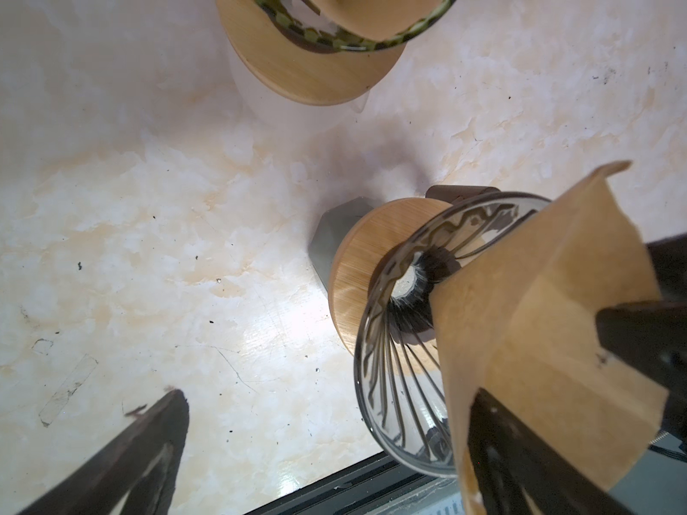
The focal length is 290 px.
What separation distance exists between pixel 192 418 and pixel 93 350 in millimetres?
101

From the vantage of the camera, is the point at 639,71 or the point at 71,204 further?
the point at 639,71

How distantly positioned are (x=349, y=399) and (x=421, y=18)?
297mm

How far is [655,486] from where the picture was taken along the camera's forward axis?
469 mm

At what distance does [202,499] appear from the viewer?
284mm

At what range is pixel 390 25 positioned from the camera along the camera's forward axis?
0.293 ft

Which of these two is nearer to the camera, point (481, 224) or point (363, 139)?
point (481, 224)

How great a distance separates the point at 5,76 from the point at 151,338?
0.657ft

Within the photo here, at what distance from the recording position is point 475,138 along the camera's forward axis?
10.83 inches

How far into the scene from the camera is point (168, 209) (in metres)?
0.22

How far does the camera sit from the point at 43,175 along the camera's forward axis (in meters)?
0.19

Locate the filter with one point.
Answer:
[540,312]

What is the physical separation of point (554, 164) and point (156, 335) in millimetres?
409

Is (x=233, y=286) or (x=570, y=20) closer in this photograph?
(x=233, y=286)

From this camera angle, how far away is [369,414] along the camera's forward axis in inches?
4.27

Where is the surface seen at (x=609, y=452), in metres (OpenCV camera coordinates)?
(0.090, 0.062, 0.108)

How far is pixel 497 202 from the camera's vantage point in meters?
0.10

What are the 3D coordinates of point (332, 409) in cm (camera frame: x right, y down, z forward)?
(-1.3, 14.4, 30.1)
